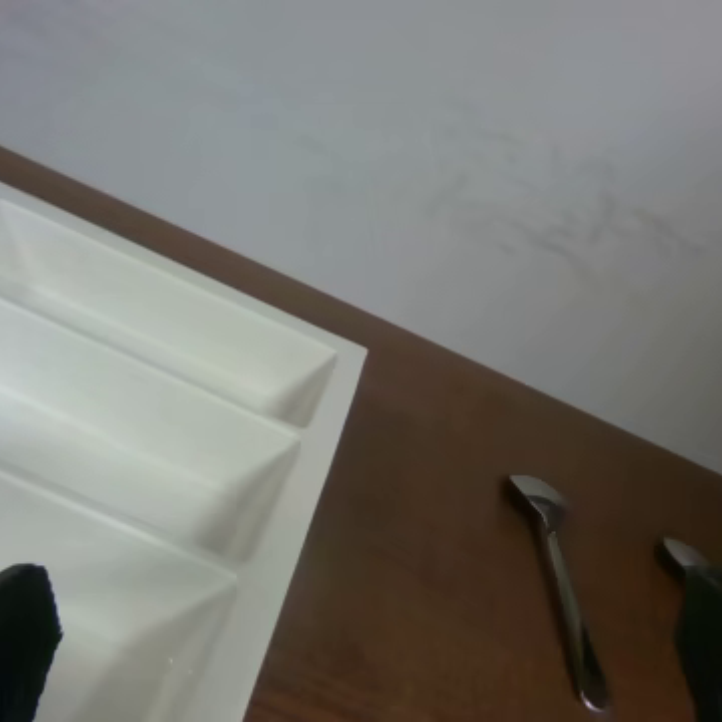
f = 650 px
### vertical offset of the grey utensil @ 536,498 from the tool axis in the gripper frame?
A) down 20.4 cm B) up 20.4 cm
A)

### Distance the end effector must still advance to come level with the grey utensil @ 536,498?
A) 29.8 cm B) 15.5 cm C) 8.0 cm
A)

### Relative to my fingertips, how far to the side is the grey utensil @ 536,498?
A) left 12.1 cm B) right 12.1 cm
B)

